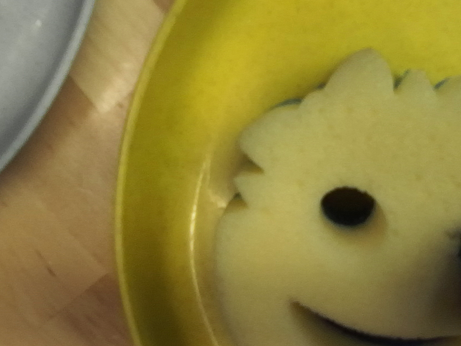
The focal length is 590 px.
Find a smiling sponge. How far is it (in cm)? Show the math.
Location: (386, 155)
Opposite edges: (240, 147), (459, 287)
Size in the image = √((459 − 240)² + (287 − 147)²) = 260 px
Actual size ≈ 6.8 cm
Depth = focal length × actual size / size in the image = 590 × 6.8 / 260 = 15.4 cm
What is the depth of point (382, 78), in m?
0.139
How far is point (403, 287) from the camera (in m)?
0.157
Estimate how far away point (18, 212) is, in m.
0.195
